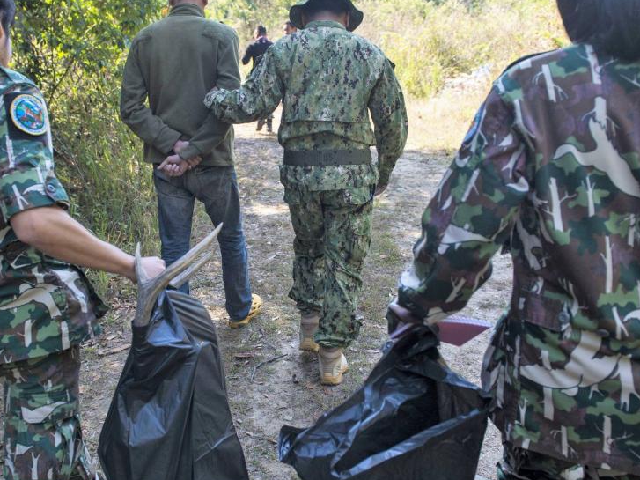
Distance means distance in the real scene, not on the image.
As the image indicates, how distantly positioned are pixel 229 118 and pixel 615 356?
2556mm

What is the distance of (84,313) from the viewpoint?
6.73 feet

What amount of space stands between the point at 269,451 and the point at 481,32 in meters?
12.2

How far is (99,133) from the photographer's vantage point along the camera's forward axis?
5.85 metres

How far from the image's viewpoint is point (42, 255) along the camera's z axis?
1.98 m

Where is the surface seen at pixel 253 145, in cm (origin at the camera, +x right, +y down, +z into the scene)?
(-98, -139, 1009)

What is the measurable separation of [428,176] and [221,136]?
16.0ft

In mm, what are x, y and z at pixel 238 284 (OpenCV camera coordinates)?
(-513, 280, 4243)

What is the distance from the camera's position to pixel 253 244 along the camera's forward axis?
6.12 m

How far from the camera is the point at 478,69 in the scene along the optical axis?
1299cm

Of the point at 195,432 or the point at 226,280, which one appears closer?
the point at 195,432

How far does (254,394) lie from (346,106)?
162cm

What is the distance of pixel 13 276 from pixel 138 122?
2.02 metres

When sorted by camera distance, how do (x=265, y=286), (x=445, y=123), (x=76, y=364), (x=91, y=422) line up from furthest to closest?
1. (x=445, y=123)
2. (x=265, y=286)
3. (x=91, y=422)
4. (x=76, y=364)

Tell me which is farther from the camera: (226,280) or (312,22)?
(226,280)

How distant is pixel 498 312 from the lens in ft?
15.7

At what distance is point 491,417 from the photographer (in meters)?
1.86

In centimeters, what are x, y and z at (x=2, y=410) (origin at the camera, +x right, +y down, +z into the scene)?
(-168, 90, 350)

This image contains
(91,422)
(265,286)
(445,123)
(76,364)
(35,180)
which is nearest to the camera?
(35,180)

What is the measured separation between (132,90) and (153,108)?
0.51 ft

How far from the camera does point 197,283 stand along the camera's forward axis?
17.2 ft

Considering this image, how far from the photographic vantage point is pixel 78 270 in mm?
2111

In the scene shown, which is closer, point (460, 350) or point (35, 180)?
point (35, 180)
